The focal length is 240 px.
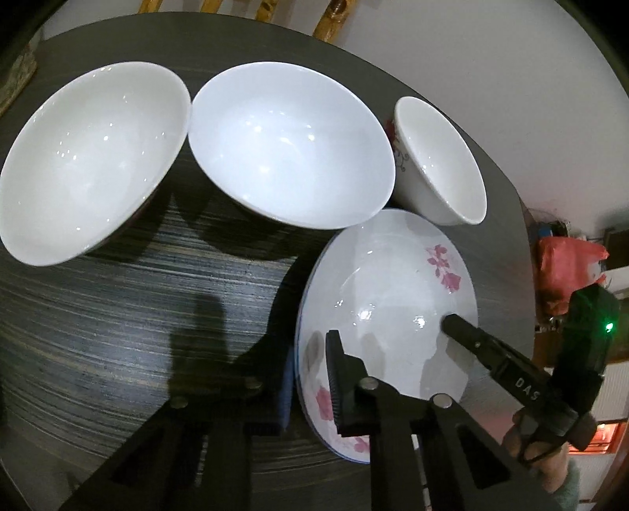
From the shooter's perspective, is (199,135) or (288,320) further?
(288,320)

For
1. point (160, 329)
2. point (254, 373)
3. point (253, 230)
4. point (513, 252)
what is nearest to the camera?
point (254, 373)

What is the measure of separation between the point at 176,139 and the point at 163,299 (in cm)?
8.1

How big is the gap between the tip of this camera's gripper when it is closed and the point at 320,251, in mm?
54

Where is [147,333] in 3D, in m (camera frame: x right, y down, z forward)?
(-0.087, 0.034, 0.105)

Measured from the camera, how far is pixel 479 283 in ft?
0.801

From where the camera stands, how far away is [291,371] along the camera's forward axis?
0.092 metres

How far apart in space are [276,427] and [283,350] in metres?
0.041

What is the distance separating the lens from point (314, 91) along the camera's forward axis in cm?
12.4

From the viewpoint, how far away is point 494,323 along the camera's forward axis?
0.841 ft

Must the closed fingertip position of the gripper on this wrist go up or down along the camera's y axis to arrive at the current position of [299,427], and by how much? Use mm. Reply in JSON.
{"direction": "down", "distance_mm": 64}

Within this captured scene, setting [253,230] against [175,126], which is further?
[253,230]

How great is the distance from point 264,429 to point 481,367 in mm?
295

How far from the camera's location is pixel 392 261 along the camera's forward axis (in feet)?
0.543

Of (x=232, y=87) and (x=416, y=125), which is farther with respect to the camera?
(x=416, y=125)

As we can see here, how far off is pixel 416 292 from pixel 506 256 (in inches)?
11.13

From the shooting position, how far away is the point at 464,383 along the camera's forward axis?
15.8 centimetres

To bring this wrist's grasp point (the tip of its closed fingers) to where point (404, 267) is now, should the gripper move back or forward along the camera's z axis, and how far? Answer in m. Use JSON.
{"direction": "forward", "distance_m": 0.040}

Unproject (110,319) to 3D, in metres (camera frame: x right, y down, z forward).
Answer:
(-0.109, 0.026, 0.096)

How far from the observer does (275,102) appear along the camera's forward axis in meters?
0.122

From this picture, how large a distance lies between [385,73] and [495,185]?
0.972 feet

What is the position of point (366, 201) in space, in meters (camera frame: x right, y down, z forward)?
(0.029, -0.035, 0.118)

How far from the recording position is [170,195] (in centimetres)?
12.0

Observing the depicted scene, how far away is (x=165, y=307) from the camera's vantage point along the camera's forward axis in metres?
0.112

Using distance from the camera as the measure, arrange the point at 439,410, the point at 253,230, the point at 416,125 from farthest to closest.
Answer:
1. the point at 416,125
2. the point at 253,230
3. the point at 439,410

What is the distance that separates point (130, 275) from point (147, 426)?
0.282ft

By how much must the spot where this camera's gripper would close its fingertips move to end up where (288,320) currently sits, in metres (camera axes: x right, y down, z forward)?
(-0.013, -0.006, 0.009)
